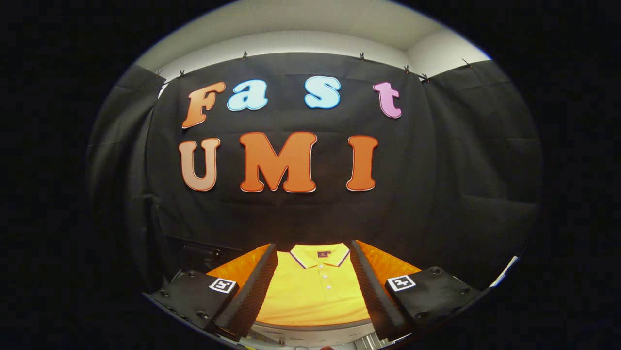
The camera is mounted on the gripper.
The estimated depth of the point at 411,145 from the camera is 78.9 cm.
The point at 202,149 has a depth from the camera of 68.1 cm.
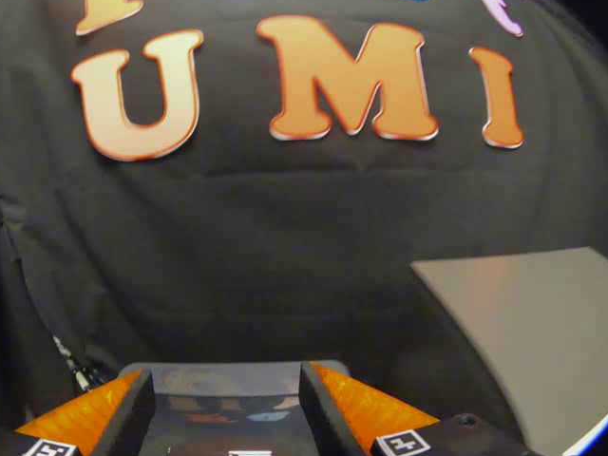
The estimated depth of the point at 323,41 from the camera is 53.0 cm.
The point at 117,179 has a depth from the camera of 59.8 cm.
